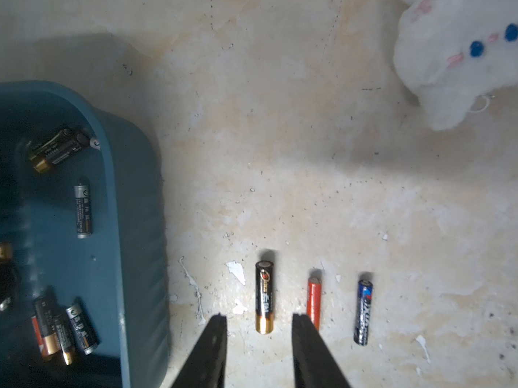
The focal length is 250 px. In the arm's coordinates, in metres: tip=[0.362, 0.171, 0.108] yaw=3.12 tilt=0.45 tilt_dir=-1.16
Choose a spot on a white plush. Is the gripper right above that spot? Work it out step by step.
White plush: pixel (477, 48)
Where the gripper would land: (278, 254)
Error right in the image ≈ 0.101 m
Error up in the image ≈ 0.115 m
Image right, in the arm's axes = (cos(yaw), sin(yaw)) = (cos(3.12), sin(3.12)) = (-1.000, 0.022)
Image up, in the arm's axes = (-sin(yaw), cos(yaw)) = (-0.022, -1.000)
Move = error right * image right + error up * image up = 0.101 * (-1.000, 0.022) + 0.115 * (-0.022, -1.000) = (-0.104, -0.113) m
New position = tip + move = (0.362, 0.171) + (-0.104, -0.113) = (0.258, 0.058) m
Distance to move = sqrt((-0.104)^2 + (-0.113)^2) = 0.154 m
Lined up (within 0.02 m)? 0.154 >= 0.02, so no
